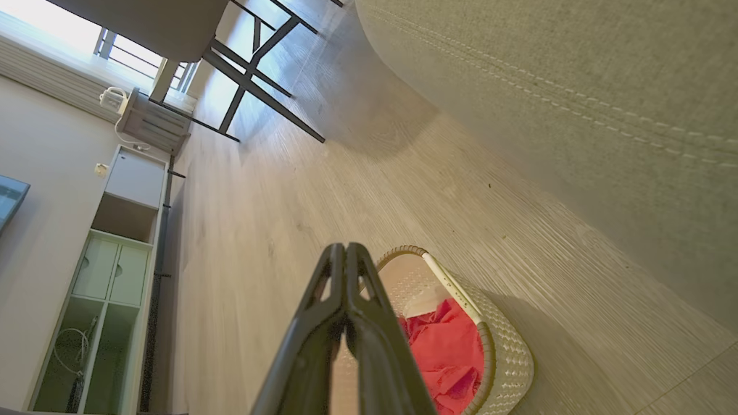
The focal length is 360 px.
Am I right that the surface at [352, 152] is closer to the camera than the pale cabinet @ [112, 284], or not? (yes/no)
Yes.
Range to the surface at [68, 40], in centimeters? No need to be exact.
Roughly 262 cm.
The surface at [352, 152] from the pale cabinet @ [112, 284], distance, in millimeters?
Roughly 1480 mm.
